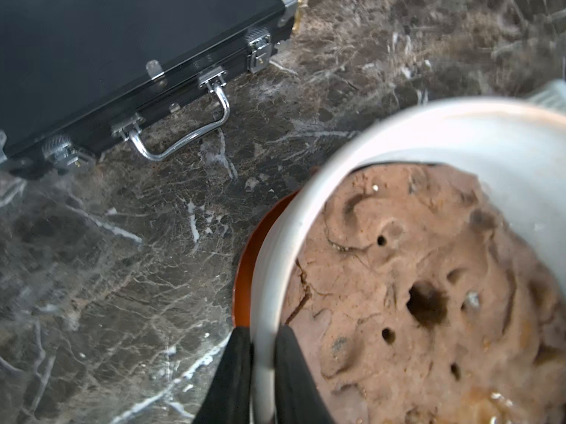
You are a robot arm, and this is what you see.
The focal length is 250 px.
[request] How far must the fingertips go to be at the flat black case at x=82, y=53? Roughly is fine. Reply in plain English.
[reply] Estimated at 0.25m.
